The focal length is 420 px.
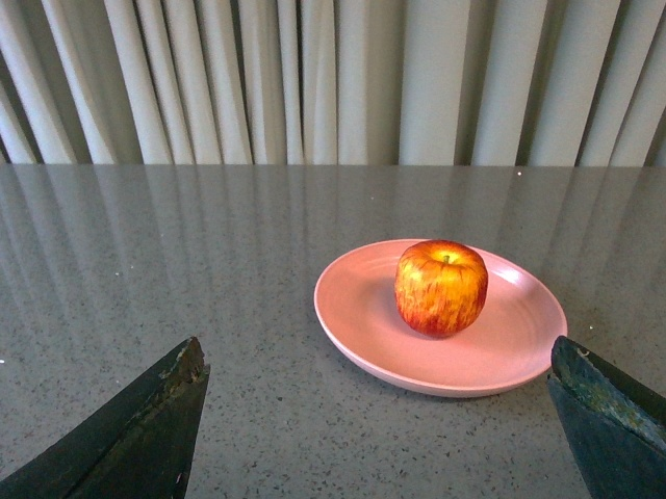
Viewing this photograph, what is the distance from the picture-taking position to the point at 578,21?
0.60 meters

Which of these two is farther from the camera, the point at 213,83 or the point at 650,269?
the point at 213,83

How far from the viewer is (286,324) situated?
0.34 m

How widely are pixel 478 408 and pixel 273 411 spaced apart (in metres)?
0.13

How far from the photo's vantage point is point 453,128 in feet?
2.28

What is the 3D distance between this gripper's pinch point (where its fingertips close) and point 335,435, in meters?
0.17

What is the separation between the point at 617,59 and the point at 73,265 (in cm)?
79.9

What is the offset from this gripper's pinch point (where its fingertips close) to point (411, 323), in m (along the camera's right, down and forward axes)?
(0.051, 0.030, 0.213)

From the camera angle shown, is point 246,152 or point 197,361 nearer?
point 197,361

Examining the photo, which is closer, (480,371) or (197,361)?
(197,361)

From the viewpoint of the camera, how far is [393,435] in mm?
253

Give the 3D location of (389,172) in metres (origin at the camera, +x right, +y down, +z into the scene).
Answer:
(0.096, -0.140, 0.698)

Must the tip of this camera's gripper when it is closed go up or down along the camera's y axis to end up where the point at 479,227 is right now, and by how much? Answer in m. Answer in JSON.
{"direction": "up", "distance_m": 0.057}

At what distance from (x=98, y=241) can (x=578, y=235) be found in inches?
22.26

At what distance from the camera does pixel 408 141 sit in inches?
28.20

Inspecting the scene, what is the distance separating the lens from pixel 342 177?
675mm

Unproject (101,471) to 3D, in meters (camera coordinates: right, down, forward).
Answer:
(-0.035, 0.032, 0.062)

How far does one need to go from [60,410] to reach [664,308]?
1.604ft

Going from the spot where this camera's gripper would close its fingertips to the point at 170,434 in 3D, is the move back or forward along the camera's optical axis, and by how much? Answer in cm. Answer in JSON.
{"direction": "back", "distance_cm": 2.1}

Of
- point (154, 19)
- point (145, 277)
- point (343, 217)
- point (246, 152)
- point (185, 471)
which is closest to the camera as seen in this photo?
point (185, 471)

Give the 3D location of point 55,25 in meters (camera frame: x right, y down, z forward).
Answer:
(-0.403, -0.335, 0.600)

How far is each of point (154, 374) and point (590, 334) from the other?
35.7 cm

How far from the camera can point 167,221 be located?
523 millimetres

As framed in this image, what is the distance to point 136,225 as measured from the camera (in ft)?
1.69

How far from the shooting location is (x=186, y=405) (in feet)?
0.28

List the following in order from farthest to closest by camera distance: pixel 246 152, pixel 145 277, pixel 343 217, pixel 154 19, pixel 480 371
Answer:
pixel 246 152, pixel 154 19, pixel 343 217, pixel 145 277, pixel 480 371

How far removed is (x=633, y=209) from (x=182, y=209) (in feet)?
2.02
